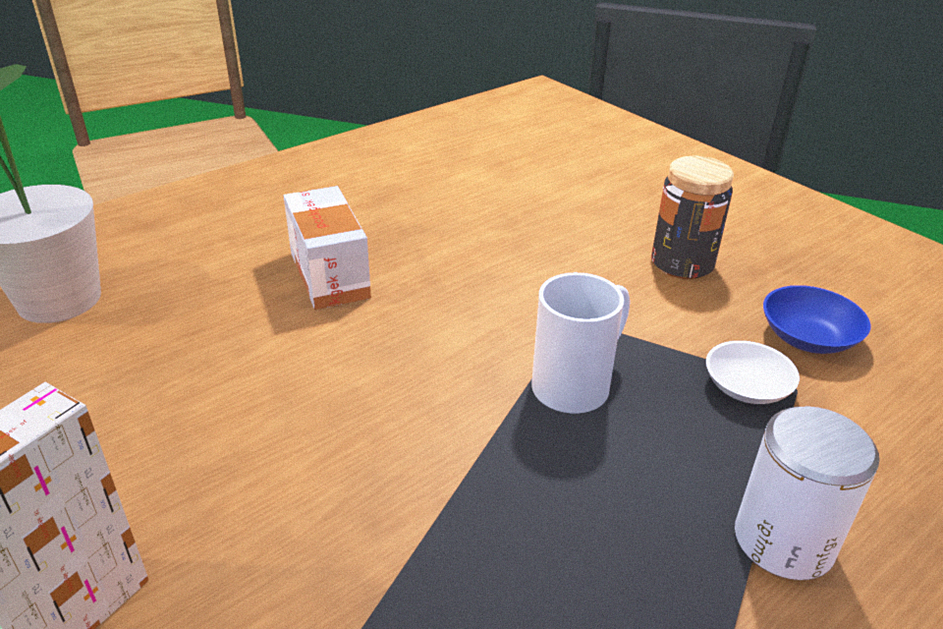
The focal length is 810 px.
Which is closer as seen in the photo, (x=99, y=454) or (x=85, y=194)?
(x=99, y=454)

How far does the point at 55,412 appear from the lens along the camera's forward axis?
1.554ft

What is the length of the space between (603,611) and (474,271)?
1.447 feet

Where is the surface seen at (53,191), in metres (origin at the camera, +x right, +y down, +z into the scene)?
(-0.429, -0.127, 0.829)

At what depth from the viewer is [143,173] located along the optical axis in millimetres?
1833

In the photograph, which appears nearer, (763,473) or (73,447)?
(73,447)

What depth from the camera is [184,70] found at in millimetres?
1967

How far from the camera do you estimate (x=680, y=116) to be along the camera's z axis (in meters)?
1.691

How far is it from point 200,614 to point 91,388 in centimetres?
28.3

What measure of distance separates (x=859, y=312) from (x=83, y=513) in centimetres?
72.0

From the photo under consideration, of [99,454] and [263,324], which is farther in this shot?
[263,324]

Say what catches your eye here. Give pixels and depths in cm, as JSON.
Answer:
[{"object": "can", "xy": [804, 491], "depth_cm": 53.6}]

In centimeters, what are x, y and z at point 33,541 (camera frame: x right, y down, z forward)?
(-26.0, 13.5, 48.0)

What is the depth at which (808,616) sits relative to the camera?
0.569 metres

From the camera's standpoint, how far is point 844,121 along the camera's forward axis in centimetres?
265.1

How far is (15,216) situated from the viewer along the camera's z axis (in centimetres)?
78.6

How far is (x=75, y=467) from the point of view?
489 mm

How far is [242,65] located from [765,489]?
121.04 inches
